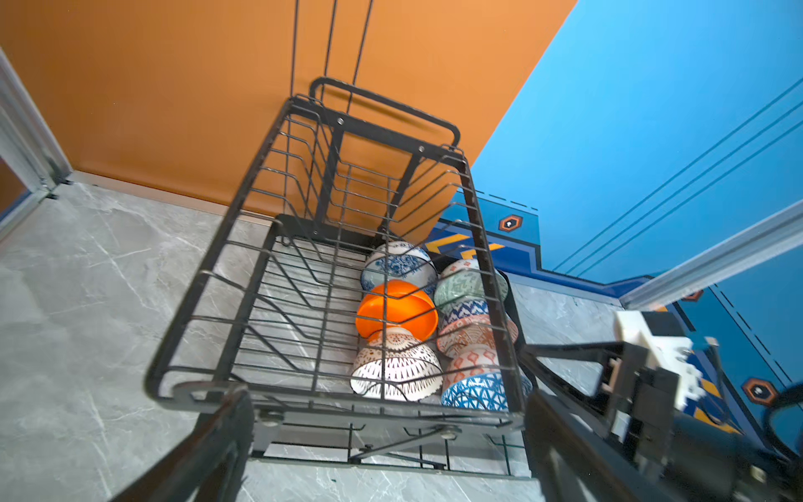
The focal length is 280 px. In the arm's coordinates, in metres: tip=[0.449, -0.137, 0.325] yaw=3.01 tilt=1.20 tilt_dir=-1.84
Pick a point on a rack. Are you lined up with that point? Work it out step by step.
Rack: at (297, 309)
Going straight down, the gripper lands at: (294, 475)
Error right in the image ≈ -0.036 m
Error up in the image ≈ 0.185 m
Image right, in the arm's axes = (cos(yaw), sin(yaw)) = (cos(3.01), sin(3.01)) = (-0.991, 0.131)
Image up, in the arm's axes = (-sin(yaw), cos(yaw)) = (-0.131, -0.991)
Move = error right × image right + error up × image up = -0.036 × (-0.991, 0.131) + 0.185 × (-0.131, -0.991) = (0.011, -0.188) m
New position = tip + move = (0.449, -0.137) + (0.011, -0.188) = (0.460, -0.325) m
Distance to move = √(0.011² + (-0.188)²) = 0.188 m
Lined up (within 0.02 m)? 0.188 ≥ 0.02, so no
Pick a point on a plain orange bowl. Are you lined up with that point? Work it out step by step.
Plain orange bowl: at (411, 307)
Going straight down, the gripper lands at: (294, 475)
Error right in the image ≈ 0.109 m
Error up in the image ≈ 0.165 m
Image right, in the arm's axes = (cos(yaw), sin(yaw)) = (cos(3.01), sin(3.01)) = (-0.991, 0.131)
Image up, in the arm's axes = (-sin(yaw), cos(yaw)) = (-0.131, -0.991)
Move = error right × image right + error up × image up = 0.109 × (-0.991, 0.131) + 0.165 × (-0.131, -0.991) = (-0.130, -0.149) m
New position = tip + move = (0.449, -0.137) + (-0.130, -0.149) = (0.319, -0.286) m
Distance to move = √((-0.130)² + (-0.149)²) = 0.198 m
Lined up (within 0.02 m)? 0.198 ≥ 0.02, so no
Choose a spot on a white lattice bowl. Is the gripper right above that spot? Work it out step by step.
White lattice bowl: at (411, 359)
Going straight down, the gripper lands at: (294, 475)
Error right in the image ≈ 0.094 m
Error up in the image ≈ 0.090 m
Image right, in the arm's axes = (cos(yaw), sin(yaw)) = (cos(3.01), sin(3.01)) = (-0.991, 0.131)
Image up, in the arm's axes = (-sin(yaw), cos(yaw)) = (-0.131, -0.991)
Move = error right × image right + error up × image up = 0.094 × (-0.991, 0.131) + 0.090 × (-0.131, -0.991) = (-0.105, -0.077) m
New position = tip + move = (0.449, -0.137) + (-0.105, -0.077) = (0.344, -0.214) m
Distance to move = √((-0.105)² + (-0.077)²) = 0.130 m
Lined up (within 0.02 m)? 0.130 ≥ 0.02, so no
